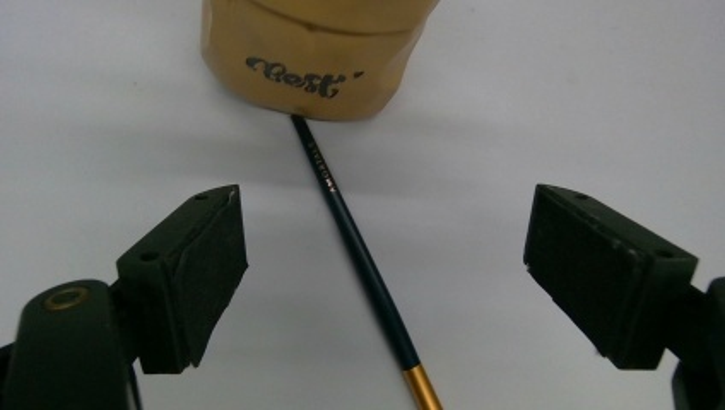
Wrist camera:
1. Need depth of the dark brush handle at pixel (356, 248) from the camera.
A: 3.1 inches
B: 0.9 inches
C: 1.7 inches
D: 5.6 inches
D
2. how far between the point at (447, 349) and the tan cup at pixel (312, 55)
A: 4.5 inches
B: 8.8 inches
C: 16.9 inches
A
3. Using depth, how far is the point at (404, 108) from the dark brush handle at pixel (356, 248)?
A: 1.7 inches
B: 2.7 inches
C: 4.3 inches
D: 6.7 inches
B
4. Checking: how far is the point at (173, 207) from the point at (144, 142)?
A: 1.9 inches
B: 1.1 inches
B
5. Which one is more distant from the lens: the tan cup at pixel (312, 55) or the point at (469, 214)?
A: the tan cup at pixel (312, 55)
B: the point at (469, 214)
B
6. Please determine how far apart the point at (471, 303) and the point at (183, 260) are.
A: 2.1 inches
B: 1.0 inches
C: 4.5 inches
C
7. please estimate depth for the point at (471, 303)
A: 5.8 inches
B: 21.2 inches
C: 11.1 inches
A
